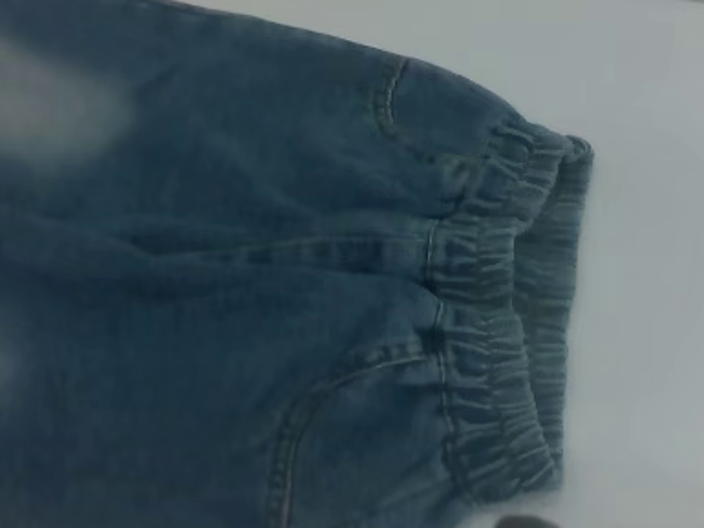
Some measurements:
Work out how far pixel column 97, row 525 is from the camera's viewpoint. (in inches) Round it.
Around 18 in

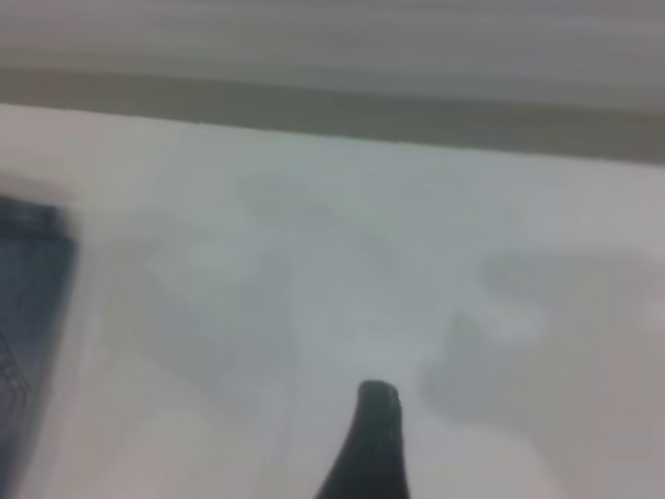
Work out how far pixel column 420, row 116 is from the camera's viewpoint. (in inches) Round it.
Around 19 in

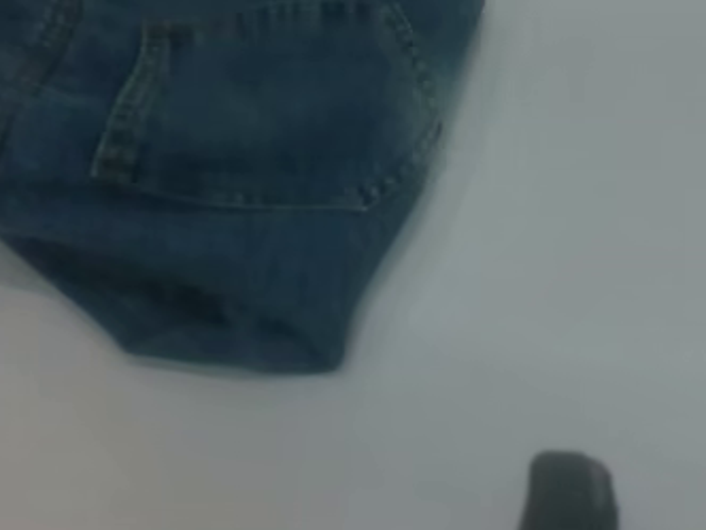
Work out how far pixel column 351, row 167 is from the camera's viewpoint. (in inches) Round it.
Around 21 in

